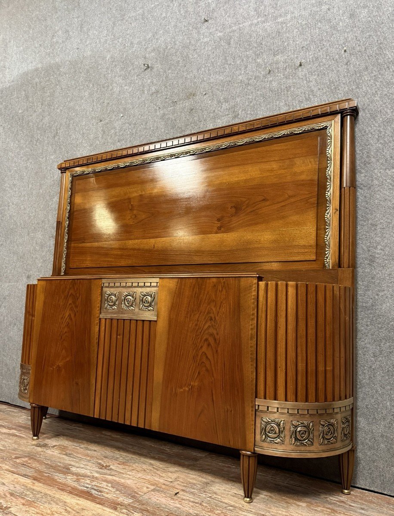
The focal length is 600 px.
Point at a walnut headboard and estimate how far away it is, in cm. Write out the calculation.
Pixel: (210, 200)
Endpoints: (57, 229), (338, 175)
Span in the image = sqrt((338 - 57)**2 + (229 - 175)**2) = 286 px
Real span ~ 112.3 cm
Depth = focal length * real span / span in the image = 600 * 112.3 / 286 = 235.6 cm
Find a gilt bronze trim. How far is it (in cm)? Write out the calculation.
Pixel: (219, 147)
Endpoints: (69, 188), (331, 159)
Span in the image = sqrt((331 - 69)**2 + (188 - 159)**2) = 264 px
Real span ~ 100.4 cm
Depth = focal length * real span / span in the image = 600 * 100.4 / 264 = 228.2 cm
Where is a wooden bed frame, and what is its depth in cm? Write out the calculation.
Pixel: (208, 288)
Endpoints: (38, 436), (357, 108)
Span in the image = sqrt((357 - 38)**2 + (436 - 108)**2) = 458 px
Real span ~ 164.1 cm
Depth = focal length * real span / span in the image = 600 * 164.1 / 458 = 215.0 cm
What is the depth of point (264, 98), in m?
2.428
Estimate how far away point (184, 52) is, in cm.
269.1
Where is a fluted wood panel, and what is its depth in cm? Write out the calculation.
Pixel: (304, 341)
Endpoints: (303, 283), (306, 401)
Span in the image = sqrt((306 - 303)**2 + (401 - 283)**2) = 118 px
Real span ~ 37.1 cm
Depth = focal length * real span / span in the image = 600 * 37.1 / 118 = 188.6 cm
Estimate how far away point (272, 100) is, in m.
2.406
